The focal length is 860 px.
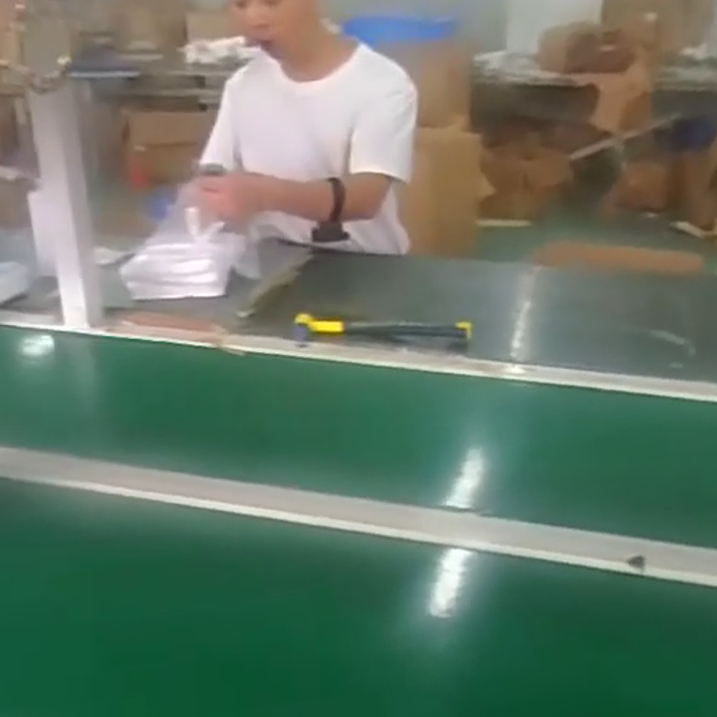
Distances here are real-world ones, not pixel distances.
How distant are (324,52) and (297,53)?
2.11 inches

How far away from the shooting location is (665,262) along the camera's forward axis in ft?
6.526

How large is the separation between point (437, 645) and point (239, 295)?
647 millimetres

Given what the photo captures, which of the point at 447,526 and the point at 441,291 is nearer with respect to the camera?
the point at 447,526

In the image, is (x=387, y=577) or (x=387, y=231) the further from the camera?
(x=387, y=231)

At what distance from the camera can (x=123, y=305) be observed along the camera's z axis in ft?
4.421

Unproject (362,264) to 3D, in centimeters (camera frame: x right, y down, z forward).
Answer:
(0.8, -17.5, 160.0)

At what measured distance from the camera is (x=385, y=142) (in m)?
1.653

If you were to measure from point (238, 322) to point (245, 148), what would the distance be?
2.154 feet

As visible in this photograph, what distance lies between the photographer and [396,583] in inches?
35.89

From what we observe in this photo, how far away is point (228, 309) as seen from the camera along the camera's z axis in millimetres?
1287

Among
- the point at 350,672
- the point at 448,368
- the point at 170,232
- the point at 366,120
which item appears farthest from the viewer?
the point at 366,120

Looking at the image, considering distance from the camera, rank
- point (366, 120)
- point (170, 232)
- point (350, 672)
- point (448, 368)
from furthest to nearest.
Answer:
1. point (366, 120)
2. point (170, 232)
3. point (448, 368)
4. point (350, 672)

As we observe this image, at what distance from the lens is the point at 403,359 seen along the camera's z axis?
1.143 metres

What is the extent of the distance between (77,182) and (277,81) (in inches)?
26.08

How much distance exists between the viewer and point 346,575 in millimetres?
918

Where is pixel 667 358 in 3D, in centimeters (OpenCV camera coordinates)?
(43.7, 0.0, 121.3)

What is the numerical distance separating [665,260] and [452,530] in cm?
131.6

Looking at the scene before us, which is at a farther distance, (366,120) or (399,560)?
(366,120)

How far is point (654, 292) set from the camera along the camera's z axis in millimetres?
1401

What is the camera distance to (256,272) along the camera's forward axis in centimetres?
142.5

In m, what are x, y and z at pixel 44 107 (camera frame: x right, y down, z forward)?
(-0.399, -0.319, 1.098)

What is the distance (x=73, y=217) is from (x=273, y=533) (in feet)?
1.751
